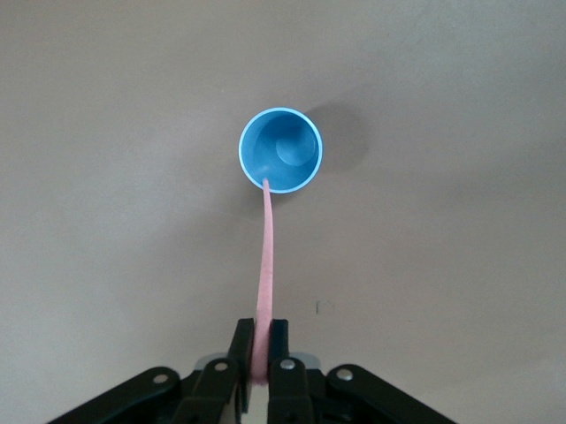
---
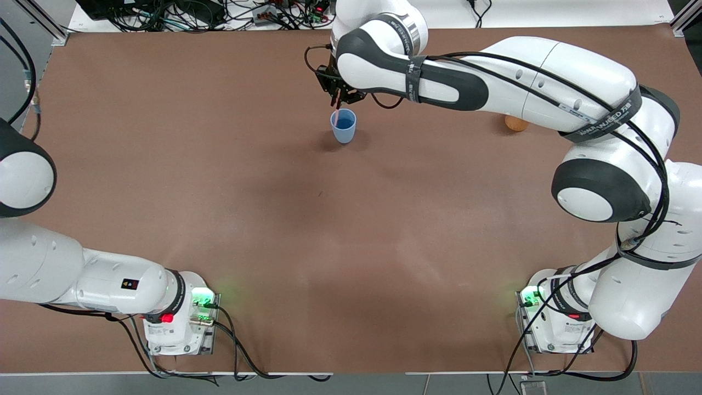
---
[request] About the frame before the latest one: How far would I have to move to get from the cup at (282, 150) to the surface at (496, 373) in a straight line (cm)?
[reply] Around 40.3 centimetres
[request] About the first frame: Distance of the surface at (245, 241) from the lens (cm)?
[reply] Around 46.2 centimetres
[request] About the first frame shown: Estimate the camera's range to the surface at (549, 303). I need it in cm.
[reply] Around 41.1 centimetres
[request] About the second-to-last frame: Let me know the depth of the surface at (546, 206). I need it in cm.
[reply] Around 38.5 centimetres
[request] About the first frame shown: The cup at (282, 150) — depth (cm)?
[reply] Around 41.1 centimetres
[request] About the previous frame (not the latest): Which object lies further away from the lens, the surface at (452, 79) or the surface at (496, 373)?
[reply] The surface at (496, 373)
